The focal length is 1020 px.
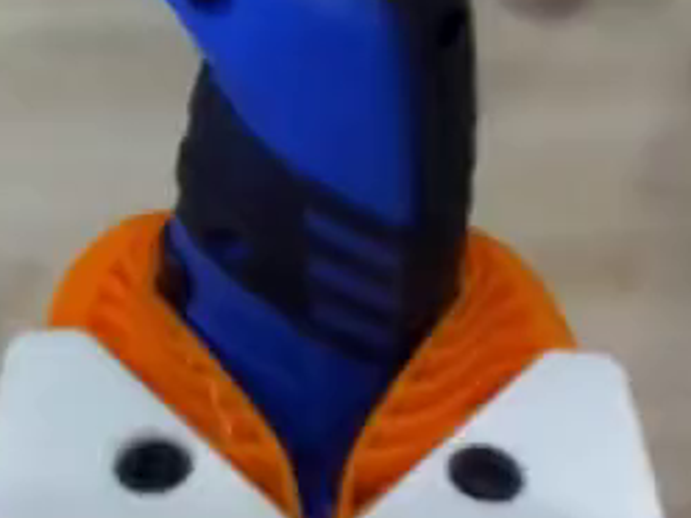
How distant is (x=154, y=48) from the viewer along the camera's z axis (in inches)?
22.70

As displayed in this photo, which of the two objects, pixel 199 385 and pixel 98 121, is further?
pixel 98 121

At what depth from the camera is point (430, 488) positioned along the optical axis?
0.380 feet

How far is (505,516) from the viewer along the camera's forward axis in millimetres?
113

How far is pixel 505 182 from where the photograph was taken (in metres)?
0.54

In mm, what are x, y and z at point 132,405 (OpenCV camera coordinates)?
(-25, 17, 121)

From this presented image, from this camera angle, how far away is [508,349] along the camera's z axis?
0.14 m

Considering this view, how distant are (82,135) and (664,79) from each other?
1.055 ft

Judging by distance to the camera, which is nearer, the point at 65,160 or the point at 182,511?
the point at 182,511

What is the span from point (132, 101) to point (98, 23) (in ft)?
0.19

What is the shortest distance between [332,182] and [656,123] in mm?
446

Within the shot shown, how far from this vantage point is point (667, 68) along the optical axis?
56.3 cm

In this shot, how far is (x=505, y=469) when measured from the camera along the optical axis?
4.79 inches

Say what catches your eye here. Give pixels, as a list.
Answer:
- blue screwdriver (319,187)

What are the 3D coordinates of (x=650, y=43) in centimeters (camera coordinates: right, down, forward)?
(16.9, -12.1, 57.0)

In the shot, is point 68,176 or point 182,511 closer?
point 182,511

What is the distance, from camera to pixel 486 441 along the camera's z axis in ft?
0.40

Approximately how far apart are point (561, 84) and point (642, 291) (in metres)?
0.12
